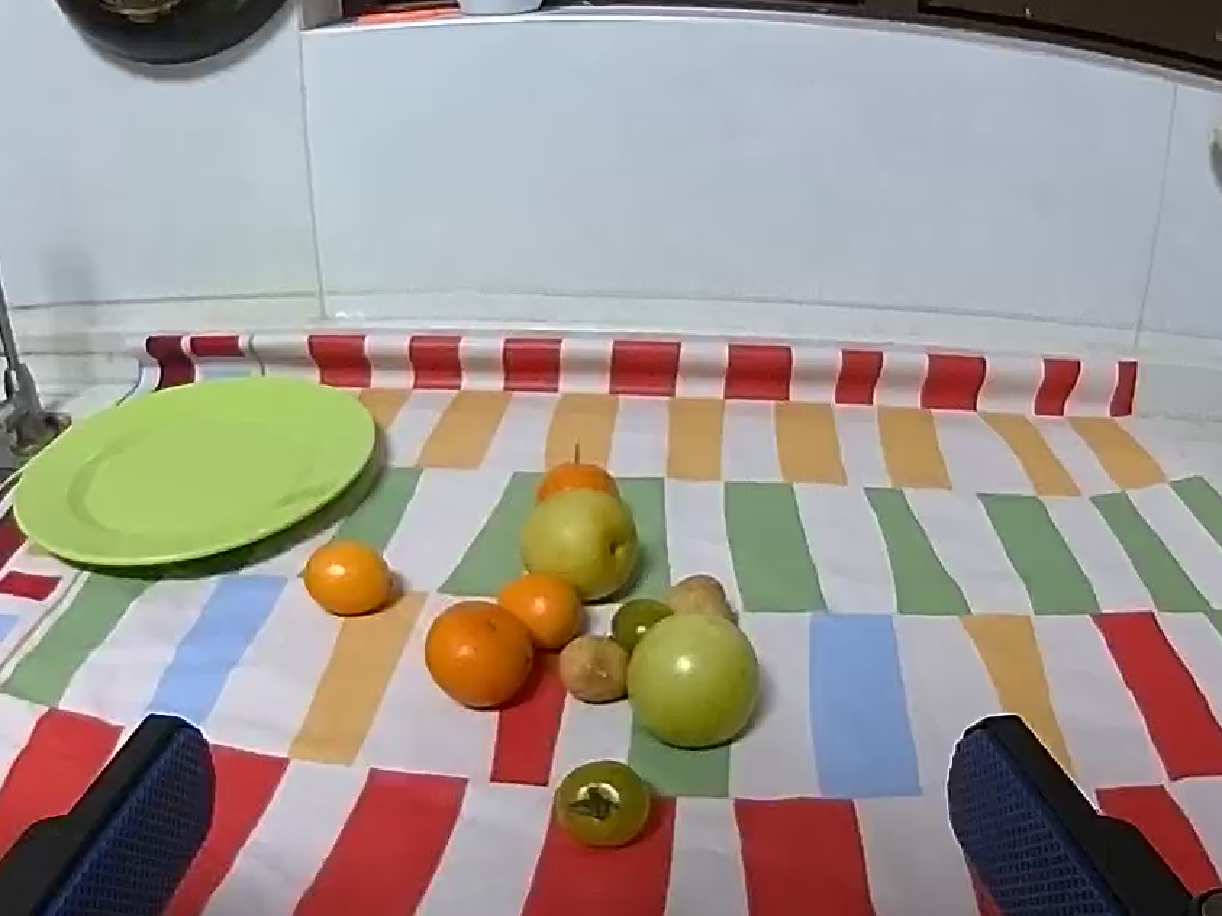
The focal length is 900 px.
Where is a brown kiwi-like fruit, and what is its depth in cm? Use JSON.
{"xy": [593, 665], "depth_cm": 32.6}
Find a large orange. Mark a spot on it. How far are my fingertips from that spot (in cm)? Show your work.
Where the fingertips would meet: pixel (590, 701), depth ≈ 12.9 cm
Large orange: pixel (480, 654), depth ≈ 32.1 cm
Ahead = object depth − fingertip depth = 32.1 − 12.9 = 19.2 cm
Right of the fingertips ≈ -3.9 cm
Down from the fingertips ≈ 3.6 cm
Total distance = √(ahead² + right² + down²) = √(19.2² + (-3.9)² + 3.6²) = 19.9 cm
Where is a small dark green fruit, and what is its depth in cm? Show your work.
Pixel: (602, 803)
Edge pixels: (553, 805), (653, 805)
Size in the image = 653 − 553 = 100 px
Physical size ≈ 3.2 cm
Distance = focal length × physical size / size in the image = 900 × 3.2 / 100 = 28.8 cm
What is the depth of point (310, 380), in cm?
60.7
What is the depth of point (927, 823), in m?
0.272
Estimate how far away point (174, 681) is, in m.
0.337
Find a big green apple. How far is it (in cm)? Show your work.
Pixel: (692, 679)
Edge pixels: (674, 616), (712, 746)
Size in the image = √((712 − 674)² + (746 − 616)²) = 135 px
Physical size ≈ 4.9 cm
Distance = focal length × physical size / size in the image = 900 × 4.9 / 135 = 32.7 cm
